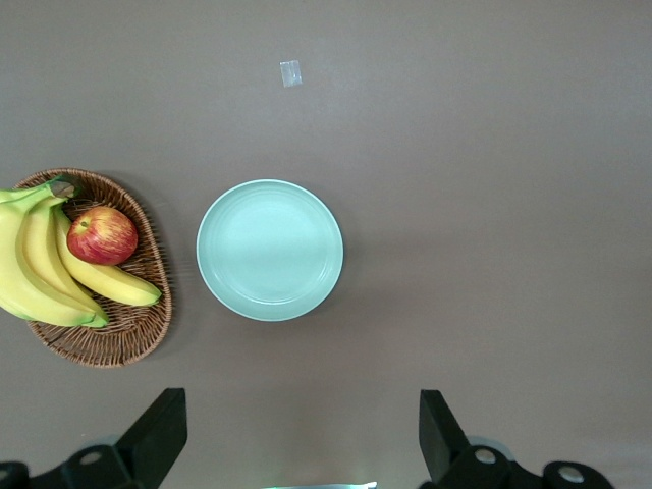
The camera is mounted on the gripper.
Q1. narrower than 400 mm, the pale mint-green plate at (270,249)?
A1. Yep

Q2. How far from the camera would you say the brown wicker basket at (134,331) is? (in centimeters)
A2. 57.0 cm

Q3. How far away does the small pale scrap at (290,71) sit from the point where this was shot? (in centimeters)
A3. 50.8 cm

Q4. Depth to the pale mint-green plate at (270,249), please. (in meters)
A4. 0.556 m

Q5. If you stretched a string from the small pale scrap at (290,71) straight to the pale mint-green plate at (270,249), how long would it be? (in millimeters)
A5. 236 mm

